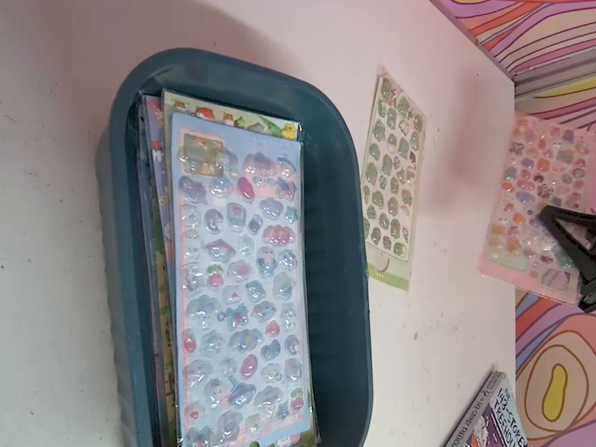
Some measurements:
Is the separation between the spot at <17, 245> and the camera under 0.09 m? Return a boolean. false
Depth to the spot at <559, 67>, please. 68.2 cm
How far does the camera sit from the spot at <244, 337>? 24.6 cm
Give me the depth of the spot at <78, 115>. 23.0 cm
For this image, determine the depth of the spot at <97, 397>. 22.0 cm
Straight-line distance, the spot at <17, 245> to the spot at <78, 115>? 7.2 cm
